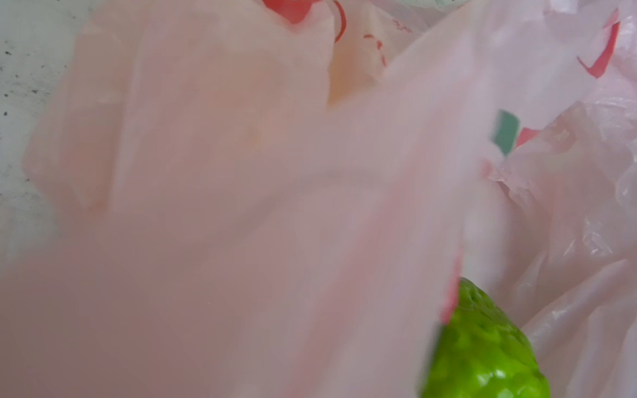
**Please tell me the depth of point column 37, row 215 as seen from the camera. Reply in plain English.**
Depth: 5.4 inches.

**Would you say point column 19, row 18 is behind point column 622, row 131, depth-wise, from the camera's view?**
no

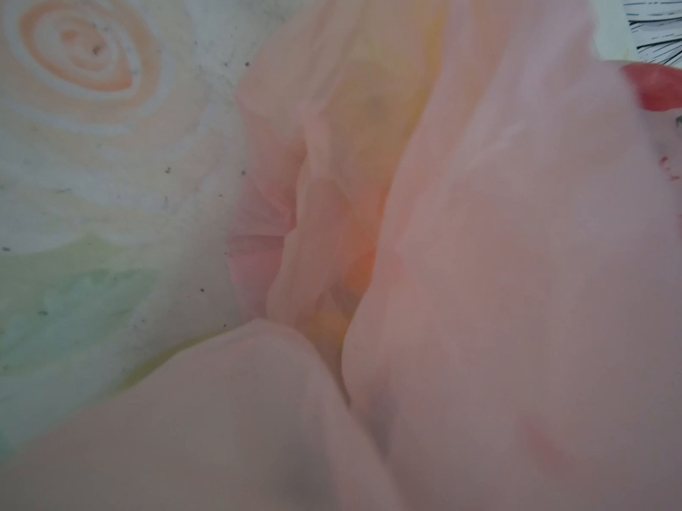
**Please tell me the depth of point column 121, row 208 as seen from the camera. Reply in plain English.**
Depth: 3.6 inches.

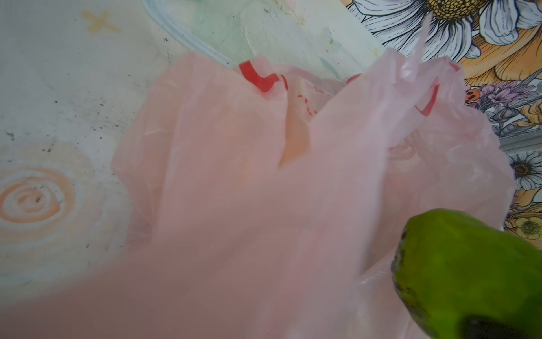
**Please tell me the depth of point column 450, row 36 as seen from the camera. Reply in plain English.**
Depth: 15.9 inches.

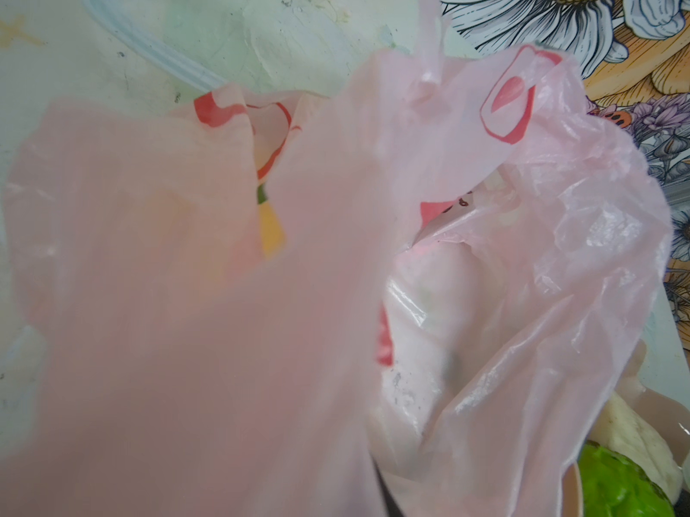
**Please tell me the depth of point column 19, row 36 as seen from the camera. Reply in plain English.**
Depth: 5.1 inches.

